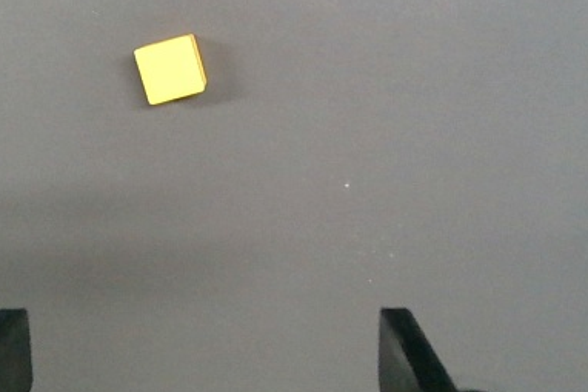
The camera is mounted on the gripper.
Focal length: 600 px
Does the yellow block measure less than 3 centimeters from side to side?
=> No
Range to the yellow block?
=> 51.6 centimeters
